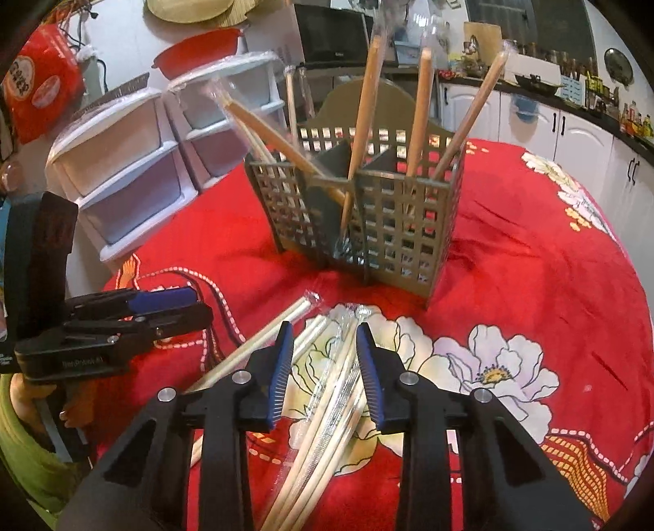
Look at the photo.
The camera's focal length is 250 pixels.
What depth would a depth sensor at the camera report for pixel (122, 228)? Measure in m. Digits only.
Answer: 0.513
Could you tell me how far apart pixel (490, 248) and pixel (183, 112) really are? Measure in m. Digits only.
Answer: 0.741
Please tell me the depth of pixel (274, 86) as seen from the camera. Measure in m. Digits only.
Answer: 0.649
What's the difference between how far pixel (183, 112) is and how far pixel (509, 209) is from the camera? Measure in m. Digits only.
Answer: 0.254
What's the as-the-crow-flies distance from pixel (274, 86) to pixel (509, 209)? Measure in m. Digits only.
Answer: 0.765
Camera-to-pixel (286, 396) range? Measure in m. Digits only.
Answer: 0.154
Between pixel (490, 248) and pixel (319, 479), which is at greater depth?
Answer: pixel (490, 248)
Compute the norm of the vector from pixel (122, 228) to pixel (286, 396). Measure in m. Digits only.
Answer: 0.668
